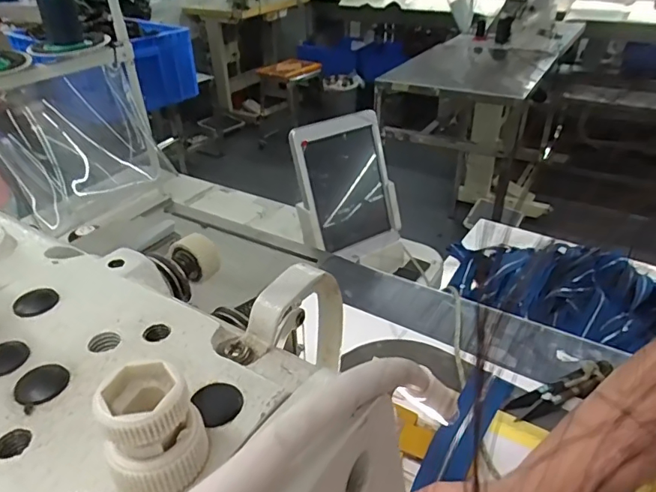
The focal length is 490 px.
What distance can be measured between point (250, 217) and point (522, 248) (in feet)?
2.036

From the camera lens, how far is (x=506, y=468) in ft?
1.241

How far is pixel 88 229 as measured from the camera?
0.712 m

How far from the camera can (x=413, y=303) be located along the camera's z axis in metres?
0.554

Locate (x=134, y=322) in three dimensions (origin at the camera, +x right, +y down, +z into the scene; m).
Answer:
(-0.055, 0.022, 0.142)

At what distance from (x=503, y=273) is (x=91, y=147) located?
76.1cm

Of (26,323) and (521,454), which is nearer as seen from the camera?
(26,323)

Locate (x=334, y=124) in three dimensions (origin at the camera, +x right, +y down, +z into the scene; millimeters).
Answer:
(10, -173, 705)

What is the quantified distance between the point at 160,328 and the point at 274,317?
0.105 feet

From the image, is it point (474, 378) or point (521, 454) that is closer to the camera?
point (521, 454)

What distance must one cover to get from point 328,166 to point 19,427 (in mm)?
627

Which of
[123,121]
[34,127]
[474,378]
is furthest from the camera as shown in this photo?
[123,121]

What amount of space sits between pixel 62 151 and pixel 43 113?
6.1 centimetres

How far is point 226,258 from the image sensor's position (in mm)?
665

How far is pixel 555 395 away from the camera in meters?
0.437

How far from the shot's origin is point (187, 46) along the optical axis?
138.9 cm

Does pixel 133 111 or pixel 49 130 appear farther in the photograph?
pixel 133 111

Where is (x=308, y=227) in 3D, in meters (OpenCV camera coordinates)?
(-0.028, -0.027, 0.719)

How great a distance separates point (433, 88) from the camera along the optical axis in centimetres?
163.8

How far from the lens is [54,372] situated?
0.126 metres

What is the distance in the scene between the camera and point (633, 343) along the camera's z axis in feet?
2.582

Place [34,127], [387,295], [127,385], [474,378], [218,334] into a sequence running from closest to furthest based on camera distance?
[127,385] → [218,334] → [474,378] → [387,295] → [34,127]

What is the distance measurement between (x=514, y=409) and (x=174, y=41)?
1301 millimetres
